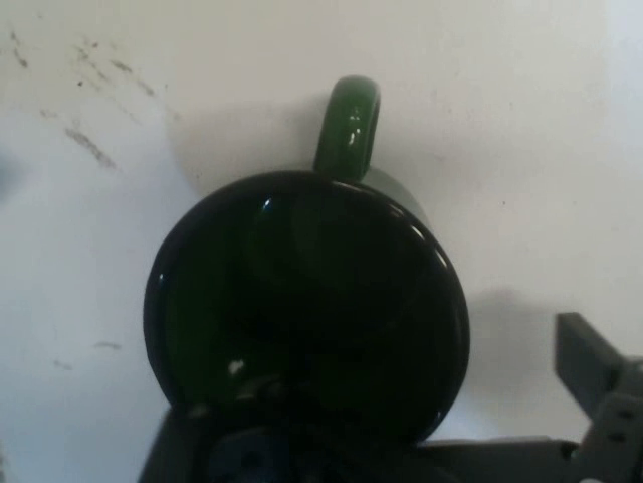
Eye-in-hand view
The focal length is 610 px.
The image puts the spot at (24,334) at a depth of twenty-six centimetres.
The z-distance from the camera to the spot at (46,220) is twenty-five centimetres.
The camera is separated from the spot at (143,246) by twenty-five centimetres.
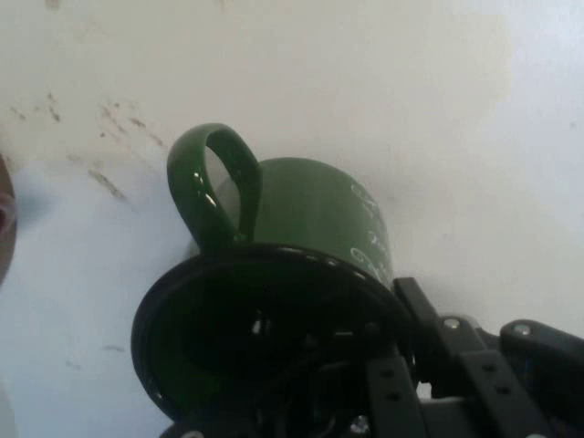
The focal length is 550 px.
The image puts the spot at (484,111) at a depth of twenty-four centimetres.
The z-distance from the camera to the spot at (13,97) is twenty-six centimetres.
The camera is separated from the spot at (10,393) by twenty-nine centimetres.
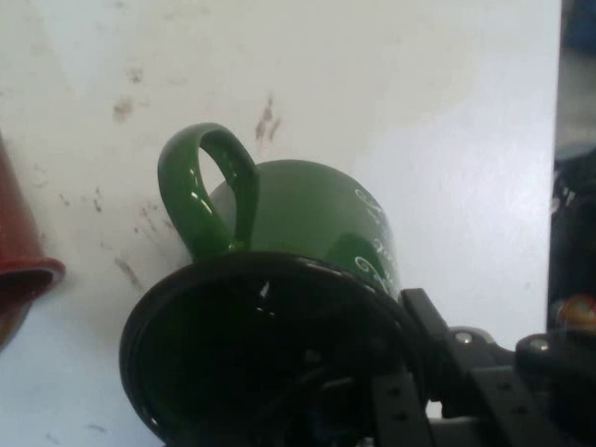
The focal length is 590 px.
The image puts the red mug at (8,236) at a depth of twenty-four centimetres.
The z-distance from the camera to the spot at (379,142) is thirty-two centimetres.
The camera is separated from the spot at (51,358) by thirty-two centimetres.
